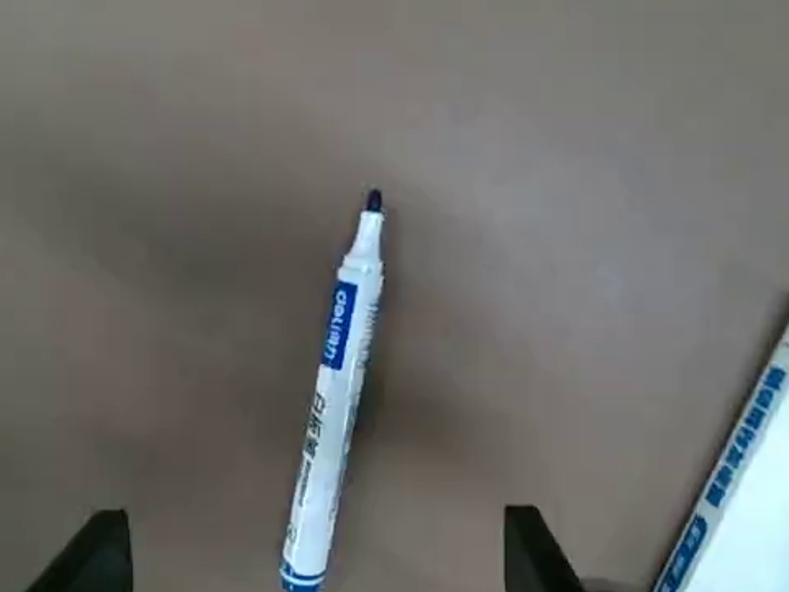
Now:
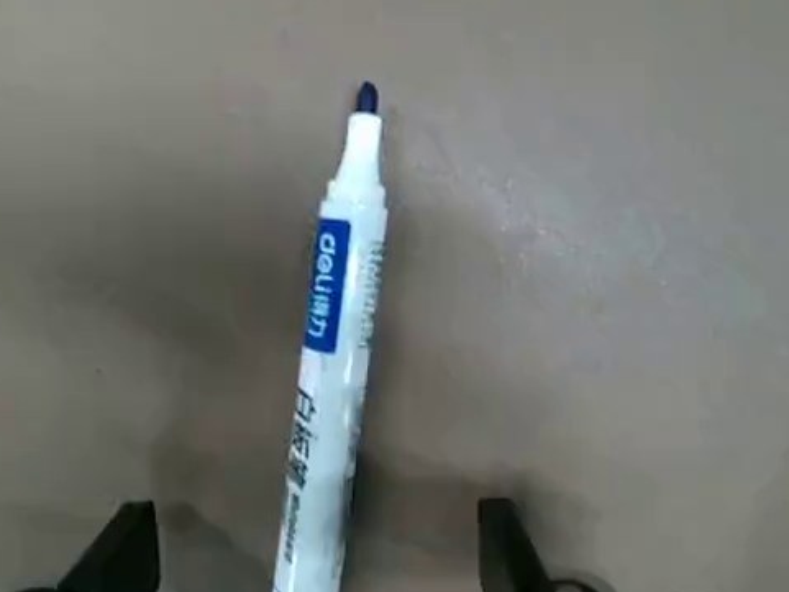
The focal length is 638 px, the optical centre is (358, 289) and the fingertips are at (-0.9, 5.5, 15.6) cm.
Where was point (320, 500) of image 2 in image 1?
[325, 466]
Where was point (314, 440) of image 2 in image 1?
[323, 426]
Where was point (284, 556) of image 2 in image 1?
[297, 502]
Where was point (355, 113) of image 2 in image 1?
[364, 212]
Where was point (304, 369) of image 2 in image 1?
[320, 378]
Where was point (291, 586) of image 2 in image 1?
[301, 523]
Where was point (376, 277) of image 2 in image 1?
[373, 320]
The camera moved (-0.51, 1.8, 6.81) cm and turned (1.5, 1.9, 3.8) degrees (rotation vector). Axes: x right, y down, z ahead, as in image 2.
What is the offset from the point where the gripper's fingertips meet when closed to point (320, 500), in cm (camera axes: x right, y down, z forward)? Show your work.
Match in image 1: (325, 466)
Lens distortion: small, but the point shifts too little to triangulate reliably
Estimated depth ≈ 13.8 cm
Right of the camera = (x - centre x) · depth / focal length = (320 - 358) · 13.8 / 638 = -0.8 cm
Down from the camera = (y - centre y) · depth / focal length = (500 - 289) · 13.8 / 638 = 4.6 cm
From the fingertips = (right, down, depth) - fingertips = (-0.8, 4.6, 13.8) - (-0.9, 5.5, 15.6) = (0.1, -0.9, -1.8) cm
Would closing now pinch that exact spot? maybe
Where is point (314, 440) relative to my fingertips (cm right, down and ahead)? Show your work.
Match in image 1: (323, 426)
Lens distortion: small
Without the rotation = (323, 426) rotated by (-1.5, -1.9, -3.8) degrees = (311, 447)
Parallax in y = 447 - 440 = 7 px, too small to triangulate
Estimated depth ≈ 13.7 cm
Right of the camera = (x - centre x) · depth / focal length = (314 - 358) · 13.7 / 638 = -0.9 cm
Down from the camera = (y - centre y) · depth / focal length = (440 - 289) · 13.7 / 638 = 3.2 cm
From the fingertips = (right, down, depth) - fingertips = (-0.9, 3.2, 13.7) - (-0.9, 5.5, 15.6) = (0.0, -2.3, -1.9) cm
Would closing now pinch that exact spot? no
